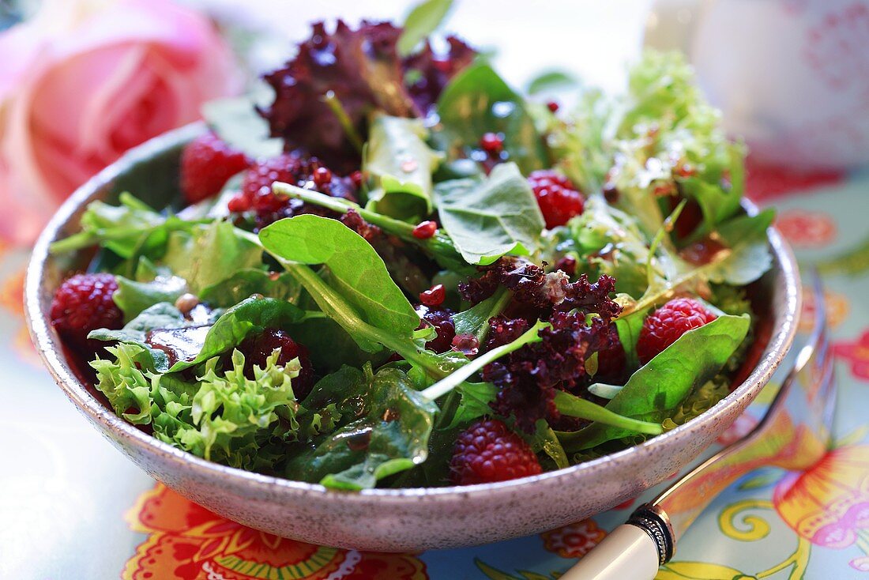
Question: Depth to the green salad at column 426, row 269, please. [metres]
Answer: 0.373 m.

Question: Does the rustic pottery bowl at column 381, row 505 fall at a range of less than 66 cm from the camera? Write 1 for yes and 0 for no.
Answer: 1

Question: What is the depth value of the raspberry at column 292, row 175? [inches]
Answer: 15.3 in.

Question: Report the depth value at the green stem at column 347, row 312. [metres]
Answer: 0.341 m.

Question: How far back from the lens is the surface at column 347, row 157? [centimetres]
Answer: 42.4 cm.

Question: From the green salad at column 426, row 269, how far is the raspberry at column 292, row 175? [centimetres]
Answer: 5.3 cm.

